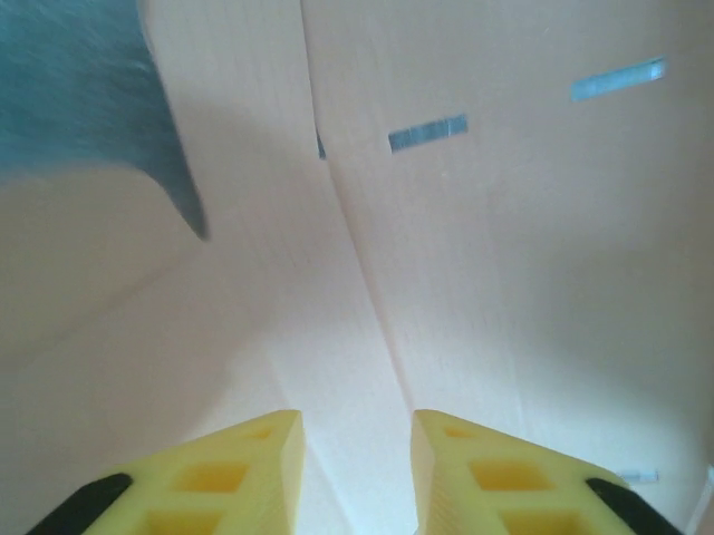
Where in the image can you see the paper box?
(502, 279)

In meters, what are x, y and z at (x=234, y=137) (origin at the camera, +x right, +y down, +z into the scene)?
(-0.030, -0.034, 0.114)

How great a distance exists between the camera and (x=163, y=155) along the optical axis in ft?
0.333

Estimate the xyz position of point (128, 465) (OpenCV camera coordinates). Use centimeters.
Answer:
(-3.5, 3.1, 6.8)

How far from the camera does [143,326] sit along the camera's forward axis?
9.8 centimetres

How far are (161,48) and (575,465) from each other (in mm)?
118

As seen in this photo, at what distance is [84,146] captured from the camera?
0.089m

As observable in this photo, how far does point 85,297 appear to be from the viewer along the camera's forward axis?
90 millimetres

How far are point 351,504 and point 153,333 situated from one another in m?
0.086

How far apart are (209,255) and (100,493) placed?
60 millimetres

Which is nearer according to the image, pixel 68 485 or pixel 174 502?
pixel 174 502

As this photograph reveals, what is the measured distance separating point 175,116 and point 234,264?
39mm

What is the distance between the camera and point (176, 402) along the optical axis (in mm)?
103

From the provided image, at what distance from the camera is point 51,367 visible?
0.085 m

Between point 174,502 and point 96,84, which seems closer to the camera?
point 174,502

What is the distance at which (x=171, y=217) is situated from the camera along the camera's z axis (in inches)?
4.05

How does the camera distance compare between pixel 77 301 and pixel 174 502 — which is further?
pixel 77 301

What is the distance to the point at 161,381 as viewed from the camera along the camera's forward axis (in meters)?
0.101
